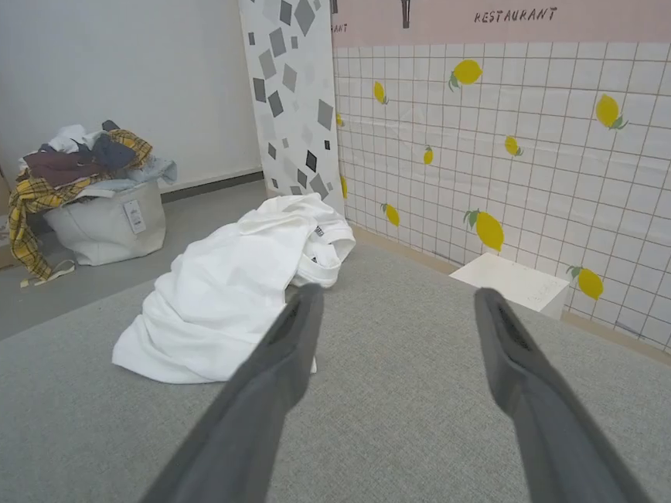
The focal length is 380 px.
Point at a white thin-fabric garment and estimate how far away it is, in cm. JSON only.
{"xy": [214, 304], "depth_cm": 35.9}
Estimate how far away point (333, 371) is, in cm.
31.3
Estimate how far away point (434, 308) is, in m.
0.401
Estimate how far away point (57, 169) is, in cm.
113.3
